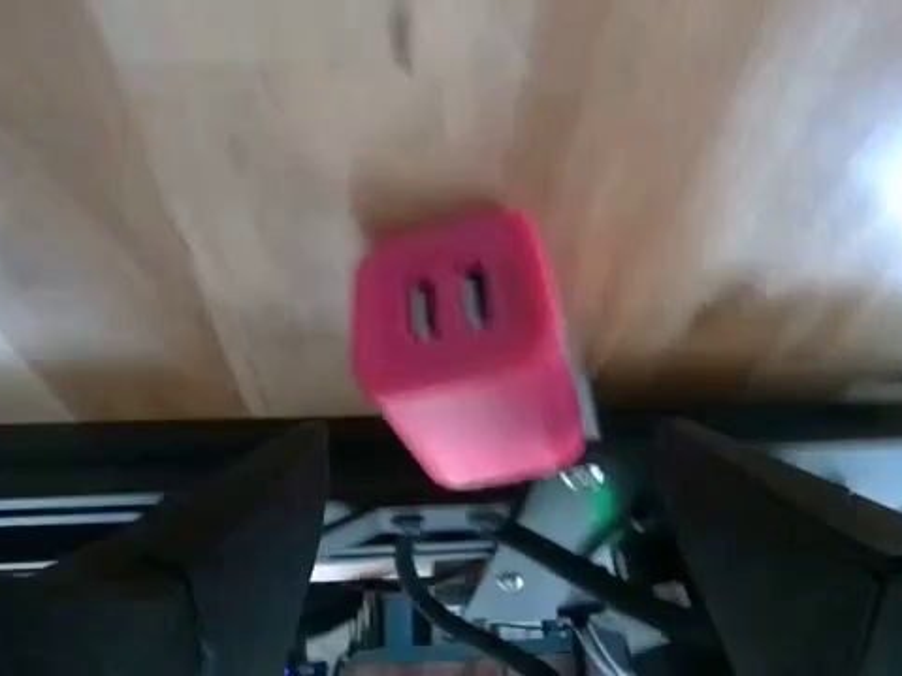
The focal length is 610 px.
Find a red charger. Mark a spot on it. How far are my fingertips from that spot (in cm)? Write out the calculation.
Where the fingertips would meet: at (505, 441), depth ≈ 10.9 cm
Red charger: at (464, 347), depth ≈ 9.9 cm
Ahead = object depth − fingertip depth = 9.9 − 10.9 = -1.0 cm
Right of the fingertips ≈ -0.8 cm
Down from the fingertips ≈ -1.7 cm
Distance = √(ahead² + right² + down²) = √((-1.0)² + (-0.8)² + (-1.7)²) = 2.1 cm
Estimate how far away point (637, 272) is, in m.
0.131
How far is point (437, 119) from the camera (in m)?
0.095
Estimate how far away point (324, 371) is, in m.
0.153
